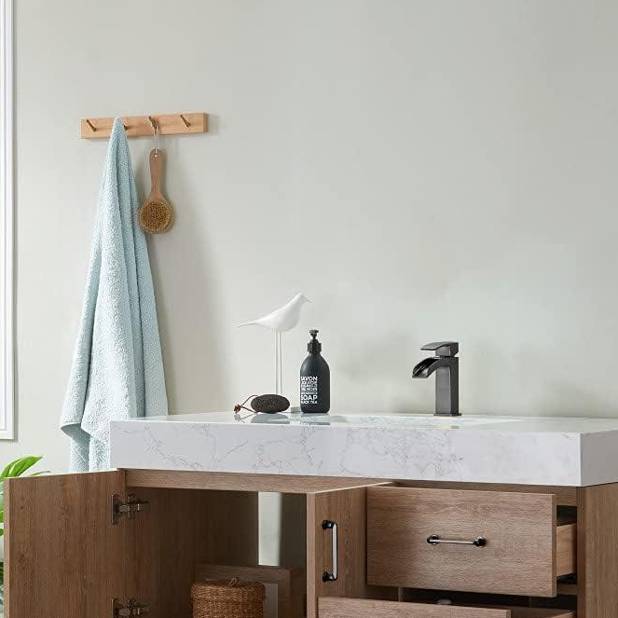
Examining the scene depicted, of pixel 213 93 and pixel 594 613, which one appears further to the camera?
pixel 213 93

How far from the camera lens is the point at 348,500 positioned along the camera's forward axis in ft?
11.5

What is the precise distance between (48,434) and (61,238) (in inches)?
18.9

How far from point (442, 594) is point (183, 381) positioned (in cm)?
86

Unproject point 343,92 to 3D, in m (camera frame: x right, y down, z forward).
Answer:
(0.08, -0.48, 4.26)

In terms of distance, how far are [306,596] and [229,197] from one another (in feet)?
3.35

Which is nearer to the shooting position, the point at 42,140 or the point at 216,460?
the point at 216,460

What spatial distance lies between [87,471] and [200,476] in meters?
0.61

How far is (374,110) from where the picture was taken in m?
4.23

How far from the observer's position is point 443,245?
4.14m

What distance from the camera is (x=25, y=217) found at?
468cm

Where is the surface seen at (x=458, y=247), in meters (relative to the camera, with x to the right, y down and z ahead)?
(0.32, -0.13, 4.12)

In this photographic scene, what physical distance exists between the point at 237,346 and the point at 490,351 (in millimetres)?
640

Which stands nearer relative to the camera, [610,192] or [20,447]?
[610,192]

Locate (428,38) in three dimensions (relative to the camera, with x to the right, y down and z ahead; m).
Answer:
(0.26, -0.59, 4.16)

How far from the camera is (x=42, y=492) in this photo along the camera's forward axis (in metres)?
3.73

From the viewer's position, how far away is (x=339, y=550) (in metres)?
3.49

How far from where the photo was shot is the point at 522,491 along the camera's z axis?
11.6ft

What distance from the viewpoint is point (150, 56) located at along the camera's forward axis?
452 centimetres

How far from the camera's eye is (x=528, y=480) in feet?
11.3

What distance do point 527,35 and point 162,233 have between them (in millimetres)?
1006
